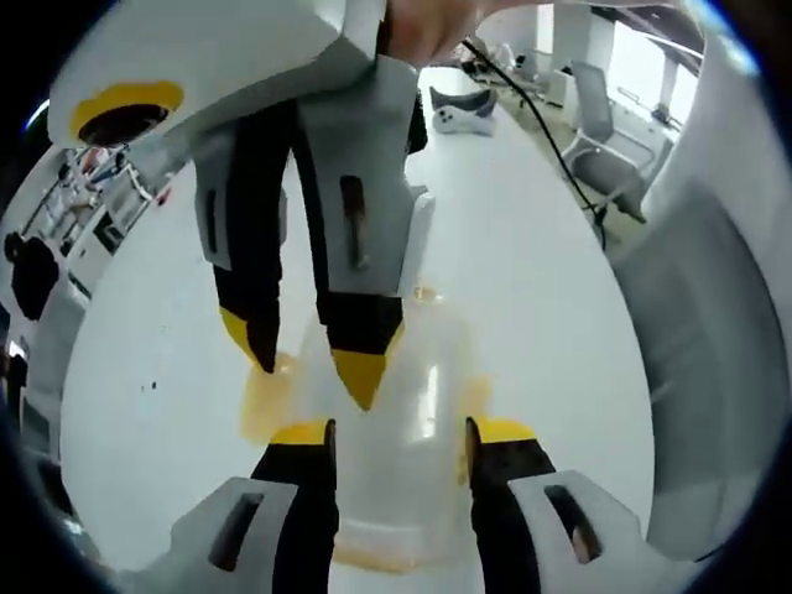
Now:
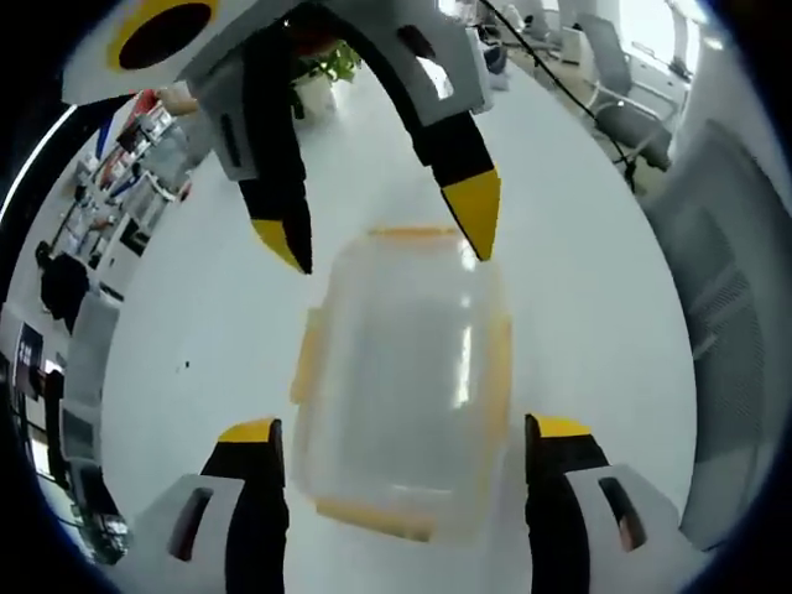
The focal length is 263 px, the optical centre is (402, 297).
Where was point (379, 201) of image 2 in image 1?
hidden
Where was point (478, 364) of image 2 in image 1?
[439, 407]
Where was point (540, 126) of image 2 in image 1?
[516, 175]
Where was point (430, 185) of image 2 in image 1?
hidden
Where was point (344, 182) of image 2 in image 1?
hidden
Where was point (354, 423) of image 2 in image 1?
hidden
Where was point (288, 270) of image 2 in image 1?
hidden
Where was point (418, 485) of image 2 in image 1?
[382, 515]
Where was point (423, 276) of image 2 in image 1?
hidden
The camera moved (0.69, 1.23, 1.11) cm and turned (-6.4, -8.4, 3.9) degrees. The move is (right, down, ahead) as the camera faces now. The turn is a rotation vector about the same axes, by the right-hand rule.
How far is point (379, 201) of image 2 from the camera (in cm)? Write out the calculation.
Same point in image 1: hidden, so can't triangulate
Depth by eye ~ 29.3 cm
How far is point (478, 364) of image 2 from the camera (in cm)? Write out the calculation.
Same point in image 1: (439, 407)
Lens distortion: small
With the camera's turn undone = (439, 407) rotated by (6.4, 8.4, -3.9) degrees = (484, 373)
Shift in y = 373 - 364 = 9 px, too small to triangulate
Depth by eye ~ 18.8 cm
